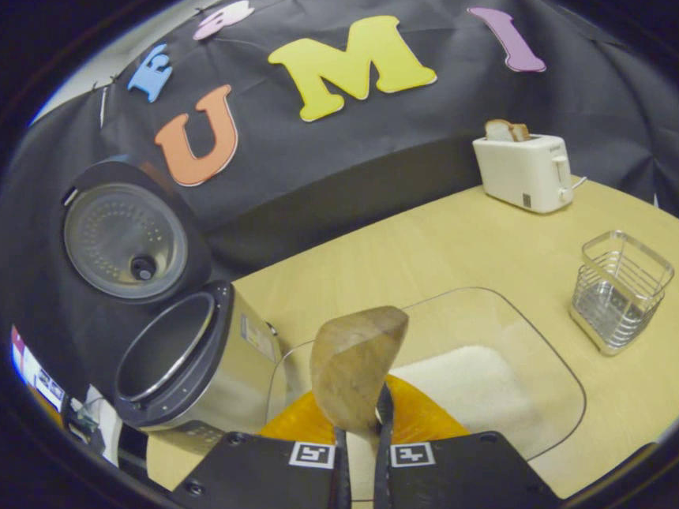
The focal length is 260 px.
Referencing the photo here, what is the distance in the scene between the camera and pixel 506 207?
1.668 feet

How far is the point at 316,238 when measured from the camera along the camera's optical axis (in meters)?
0.763

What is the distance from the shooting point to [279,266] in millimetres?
708

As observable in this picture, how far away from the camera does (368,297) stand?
42.4 cm

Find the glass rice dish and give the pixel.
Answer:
(544, 379)

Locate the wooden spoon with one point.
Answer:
(354, 364)

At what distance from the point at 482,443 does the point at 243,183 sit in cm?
77.1

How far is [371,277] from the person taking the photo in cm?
47.4

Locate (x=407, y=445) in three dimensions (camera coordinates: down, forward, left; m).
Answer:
(0.072, 0.062, -0.022)

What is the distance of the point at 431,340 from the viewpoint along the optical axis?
0.289m

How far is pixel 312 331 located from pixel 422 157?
20.75 inches

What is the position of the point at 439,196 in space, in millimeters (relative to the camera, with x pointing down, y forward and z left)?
(-187, 657, -266)

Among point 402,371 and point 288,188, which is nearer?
point 402,371

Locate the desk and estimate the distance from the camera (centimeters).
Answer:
[489,245], 41.9 centimeters

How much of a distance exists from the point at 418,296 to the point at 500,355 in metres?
0.172

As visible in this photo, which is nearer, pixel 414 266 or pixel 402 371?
pixel 402 371

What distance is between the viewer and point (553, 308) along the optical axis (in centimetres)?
24.0

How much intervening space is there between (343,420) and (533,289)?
0.336 m

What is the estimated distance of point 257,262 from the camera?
0.827 metres

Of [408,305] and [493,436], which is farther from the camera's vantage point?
[408,305]
